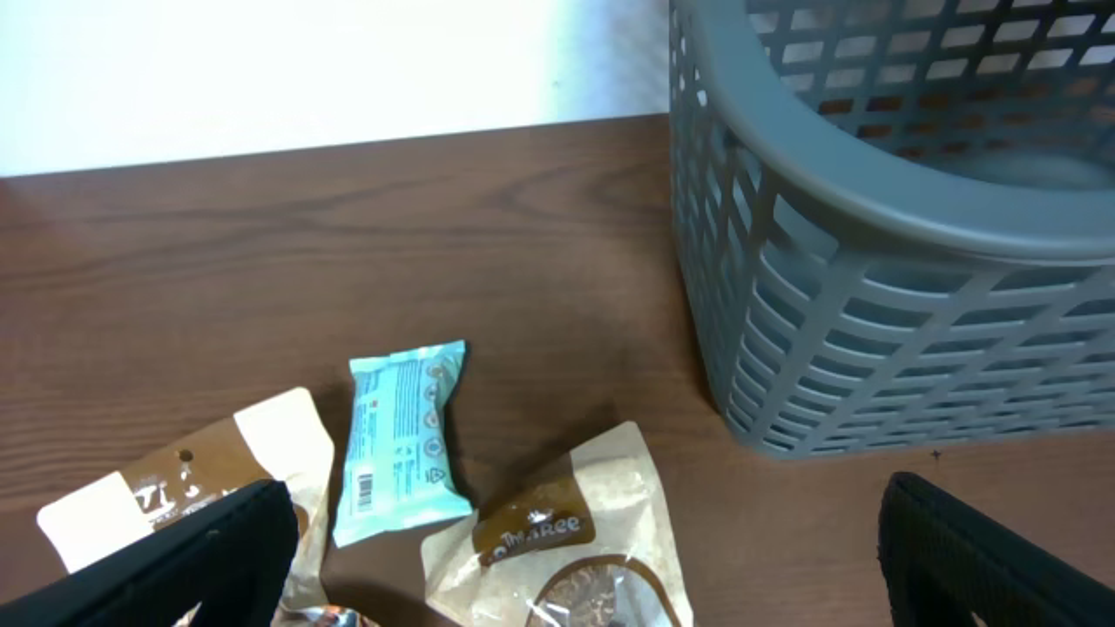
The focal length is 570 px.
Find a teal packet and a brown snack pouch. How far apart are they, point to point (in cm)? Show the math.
Teal packet: pixel (401, 495), depth: about 34.4 cm
Brown snack pouch: pixel (560, 558), depth: about 30.4 cm
Gap in the image plane: about 9.9 cm
Depth gap = 34.4 - 30.4 = 4.0 cm
Straight-line distance = sqrt(gap in the image plane^2 + depth gap^2) = sqrt(9.9^2 + 4.0^2) = 10.7 cm
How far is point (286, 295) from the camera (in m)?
0.476
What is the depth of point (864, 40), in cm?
37.4
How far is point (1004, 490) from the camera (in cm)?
35.2
